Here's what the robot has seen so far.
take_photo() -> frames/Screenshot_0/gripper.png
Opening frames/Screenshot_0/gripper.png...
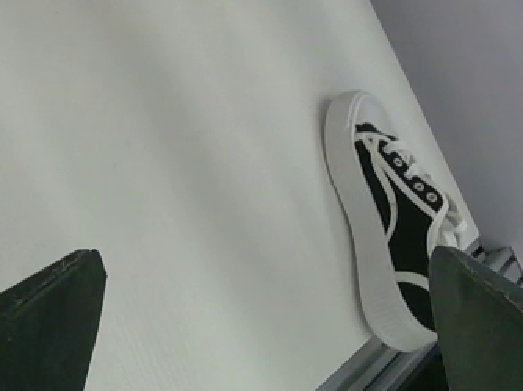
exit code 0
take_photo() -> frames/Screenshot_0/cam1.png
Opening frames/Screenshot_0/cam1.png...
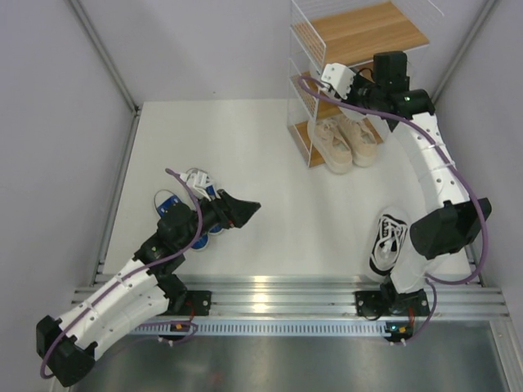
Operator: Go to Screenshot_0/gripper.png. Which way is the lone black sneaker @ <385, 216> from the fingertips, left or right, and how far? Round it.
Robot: About 4 in to the right.
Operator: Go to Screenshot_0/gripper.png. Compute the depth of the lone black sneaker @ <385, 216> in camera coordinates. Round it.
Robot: About 21 in.
